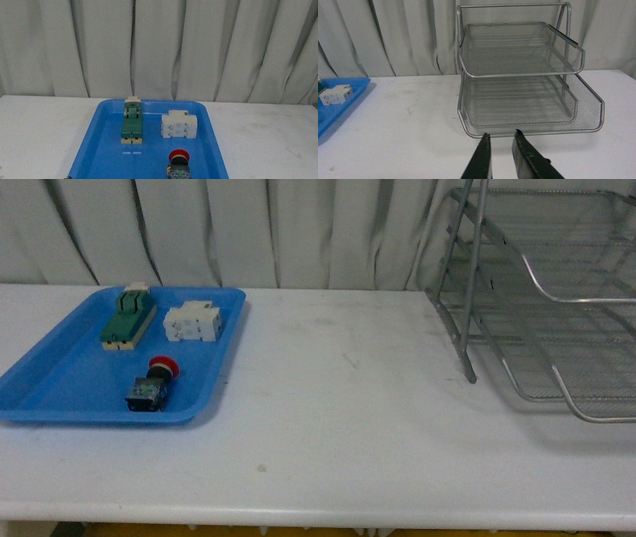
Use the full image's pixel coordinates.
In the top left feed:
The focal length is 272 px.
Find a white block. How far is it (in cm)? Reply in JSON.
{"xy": [178, 123], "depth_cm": 57.2}
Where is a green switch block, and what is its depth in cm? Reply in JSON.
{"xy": [132, 120], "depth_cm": 58.5}
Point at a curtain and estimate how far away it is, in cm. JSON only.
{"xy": [163, 24], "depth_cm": 62.3}
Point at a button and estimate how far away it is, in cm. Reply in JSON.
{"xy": [178, 168], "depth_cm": 45.5}
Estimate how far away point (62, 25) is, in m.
0.625
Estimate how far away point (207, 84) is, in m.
0.715
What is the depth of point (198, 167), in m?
0.509
